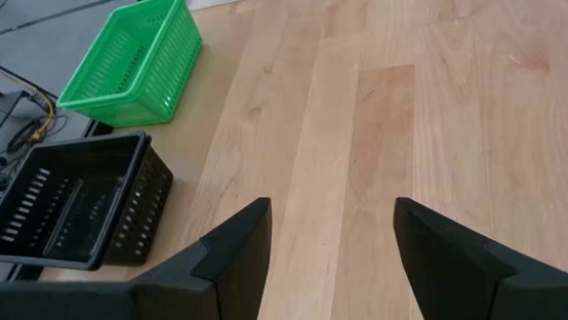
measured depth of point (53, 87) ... 102.2 inches
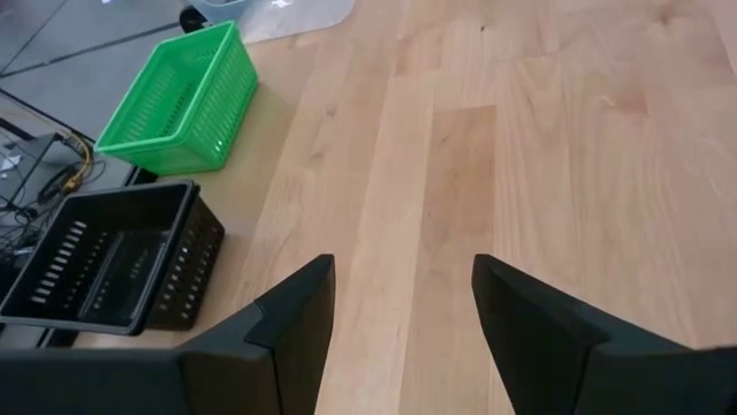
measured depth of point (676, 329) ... 6.9 inches
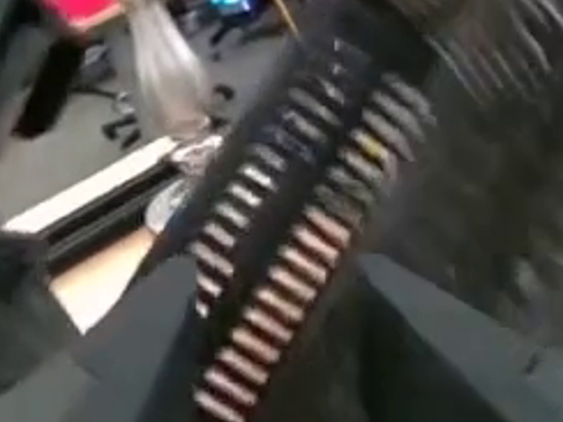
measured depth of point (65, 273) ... 25.9 inches
